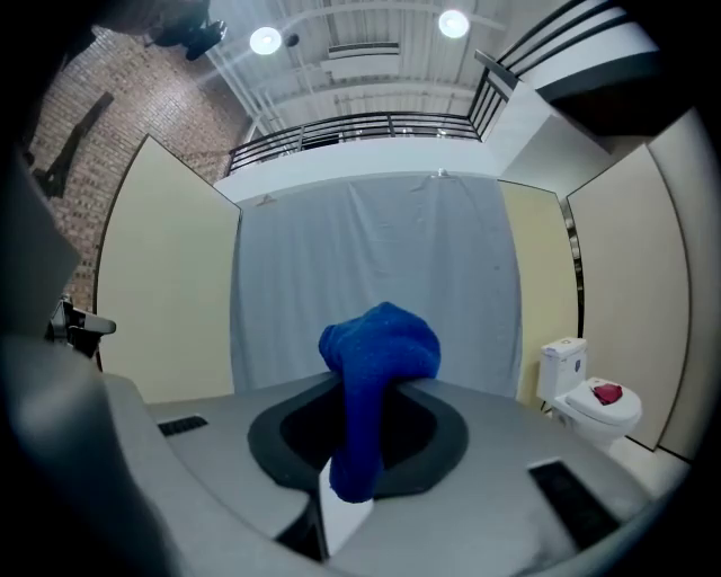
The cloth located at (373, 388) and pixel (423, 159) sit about 249 cm from each other.
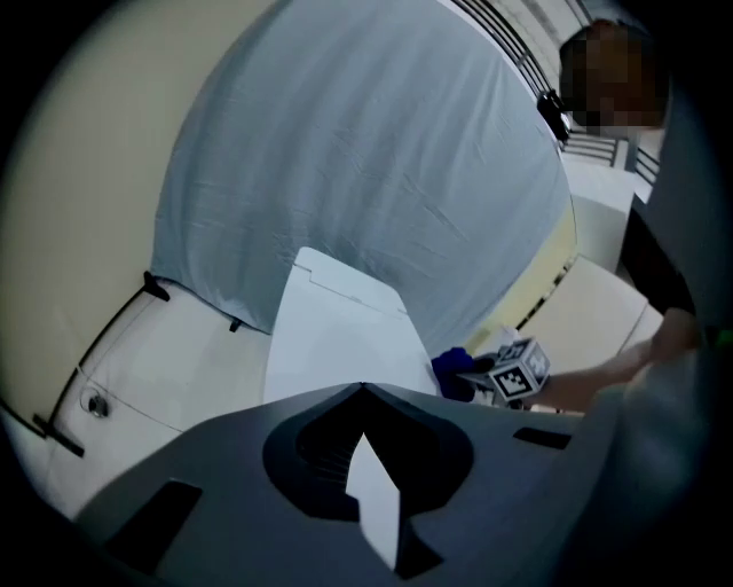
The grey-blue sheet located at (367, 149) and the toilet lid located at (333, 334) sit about 61 cm from each other.
